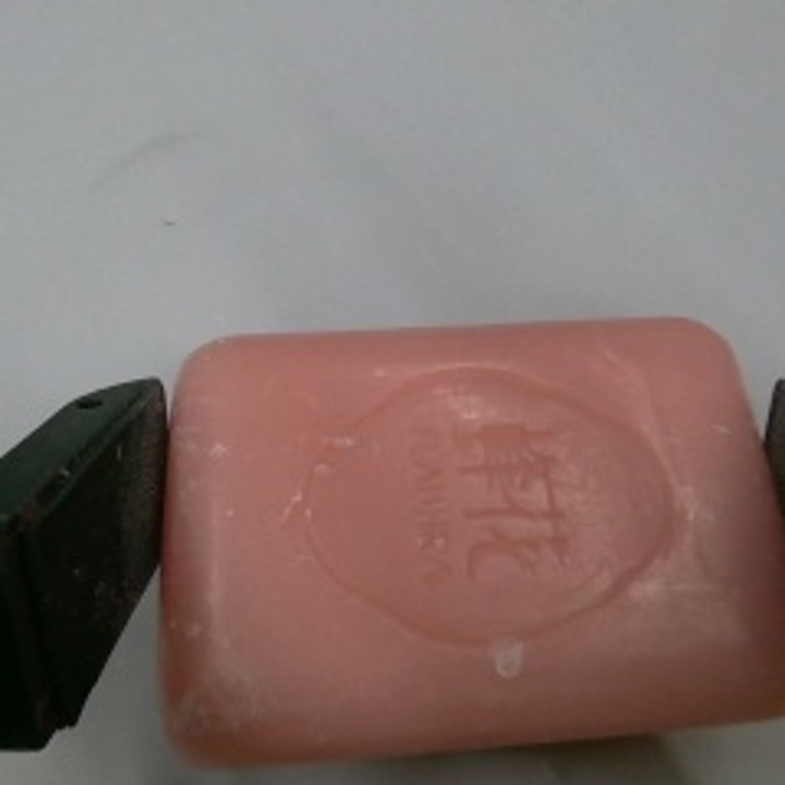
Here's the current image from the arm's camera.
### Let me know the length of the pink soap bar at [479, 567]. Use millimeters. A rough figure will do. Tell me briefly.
Approximately 72 millimetres.

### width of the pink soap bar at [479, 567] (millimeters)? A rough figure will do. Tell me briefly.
About 48 millimetres across.

